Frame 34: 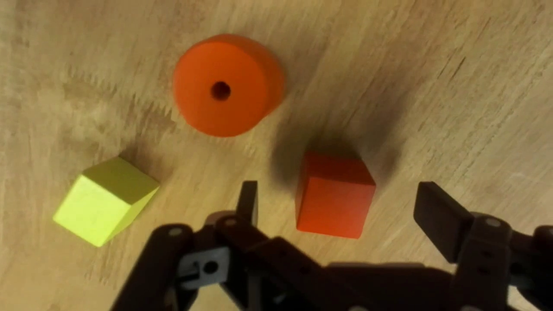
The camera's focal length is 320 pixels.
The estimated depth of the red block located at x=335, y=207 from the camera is 0.148 meters.
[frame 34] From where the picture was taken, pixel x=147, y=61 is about 0.154 meters away.
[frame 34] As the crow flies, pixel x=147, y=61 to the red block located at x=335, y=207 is 0.114 meters.
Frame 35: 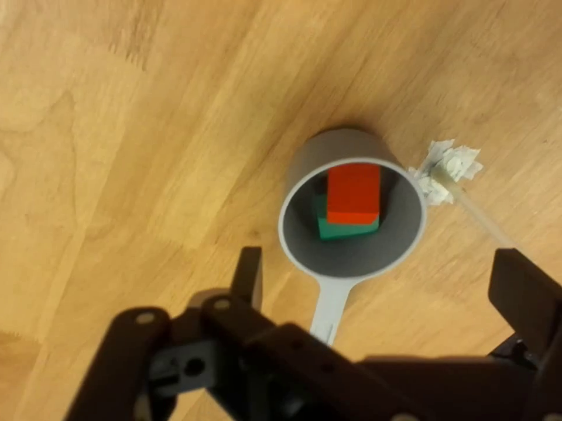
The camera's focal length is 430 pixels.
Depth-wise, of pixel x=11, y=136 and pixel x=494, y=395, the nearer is pixel x=494, y=395.
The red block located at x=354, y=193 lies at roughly 0.238 meters from the camera.
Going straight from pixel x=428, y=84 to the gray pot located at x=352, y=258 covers 0.118 meters.
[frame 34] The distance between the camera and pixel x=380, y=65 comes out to 0.152 meters.
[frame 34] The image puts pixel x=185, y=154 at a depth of 0.174 meters.
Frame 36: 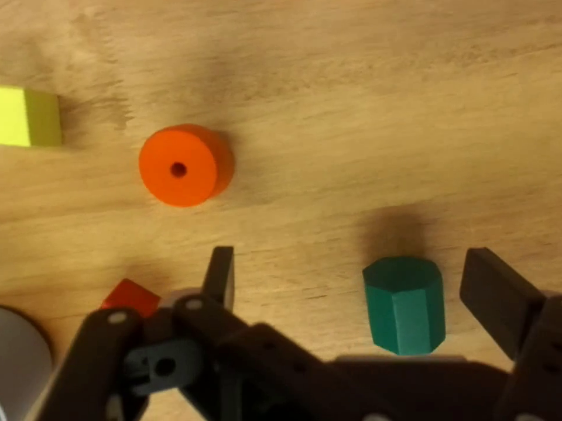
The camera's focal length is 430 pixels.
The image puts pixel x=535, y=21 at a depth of 0.198 meters.
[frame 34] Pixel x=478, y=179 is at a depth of 0.176 meters.
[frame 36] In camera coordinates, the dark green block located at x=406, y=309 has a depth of 0.209 meters.
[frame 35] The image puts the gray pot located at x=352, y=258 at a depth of 0.277 meters.
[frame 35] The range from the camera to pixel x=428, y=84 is 0.260 meters.
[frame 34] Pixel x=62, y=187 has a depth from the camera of 0.184 meters.
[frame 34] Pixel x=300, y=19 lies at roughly 0.145 meters from the camera.
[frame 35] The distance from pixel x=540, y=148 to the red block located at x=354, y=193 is 0.146 meters.
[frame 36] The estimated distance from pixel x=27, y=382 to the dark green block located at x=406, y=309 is 0.224 meters.
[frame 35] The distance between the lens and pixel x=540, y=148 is 0.286 meters.
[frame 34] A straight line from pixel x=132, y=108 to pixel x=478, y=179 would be 0.190 meters long.
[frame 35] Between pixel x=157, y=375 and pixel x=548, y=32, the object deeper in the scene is pixel x=548, y=32.
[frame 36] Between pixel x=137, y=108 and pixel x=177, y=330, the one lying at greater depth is pixel x=137, y=108.
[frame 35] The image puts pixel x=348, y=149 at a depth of 0.235 meters.
